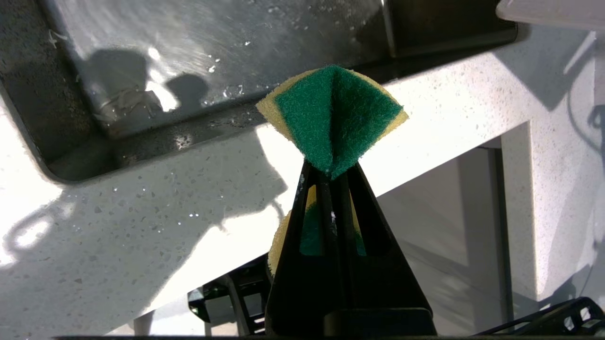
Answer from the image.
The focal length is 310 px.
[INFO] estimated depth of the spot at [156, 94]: 15.2 in
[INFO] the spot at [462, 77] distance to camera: 12.5 in
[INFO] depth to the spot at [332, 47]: 19.5 in
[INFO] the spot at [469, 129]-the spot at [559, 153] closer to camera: the spot at [469, 129]
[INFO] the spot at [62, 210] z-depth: 7.1 in
